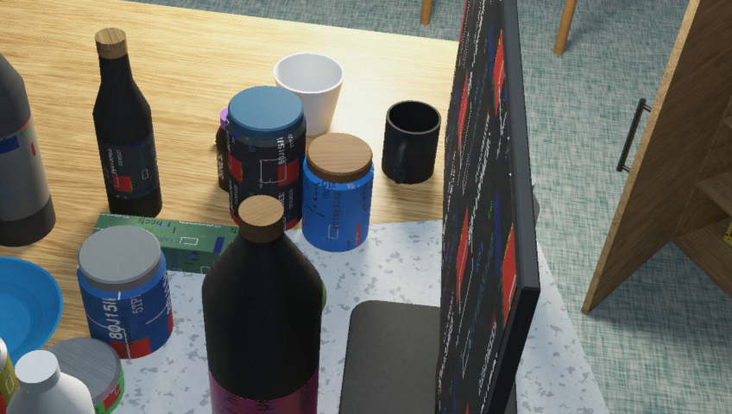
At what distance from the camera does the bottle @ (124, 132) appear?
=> 92.9 cm.
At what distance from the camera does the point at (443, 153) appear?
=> 114.8 cm.
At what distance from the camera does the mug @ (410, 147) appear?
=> 106.1 cm.
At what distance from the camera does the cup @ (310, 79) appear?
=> 117.8 cm.
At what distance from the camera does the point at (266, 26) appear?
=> 134.1 cm.
